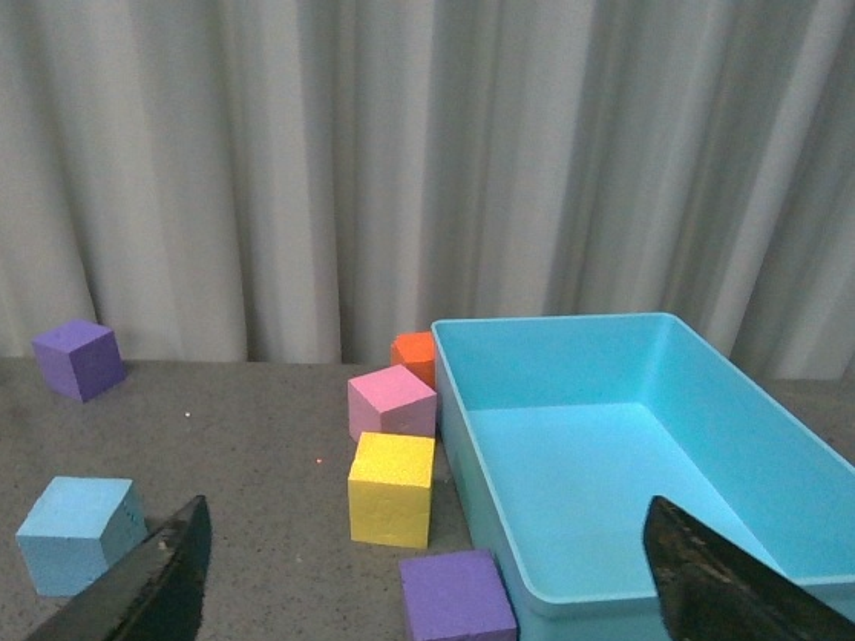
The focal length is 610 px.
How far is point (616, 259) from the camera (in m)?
0.693
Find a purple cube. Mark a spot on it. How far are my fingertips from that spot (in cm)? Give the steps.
Where the fingertips would meet: pixel (413, 512), depth ≈ 10.0 cm
Purple cube: pixel (77, 353), depth ≈ 63.0 cm
Forward = object depth - fingertip depth = 63.0 - 10.0 = 53.0 cm
Right of the fingertips ≈ -30.7 cm
Down from the fingertips ≈ -4.5 cm
Distance = sqrt(forward^2 + right^2 + down^2) = sqrt(53.0^2 + (-30.7)^2 + (-4.5)^2) = 61.4 cm
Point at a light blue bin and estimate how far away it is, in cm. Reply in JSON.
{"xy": [576, 417], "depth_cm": 61.2}
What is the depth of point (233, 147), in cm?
62.7
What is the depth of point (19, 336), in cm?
71.8
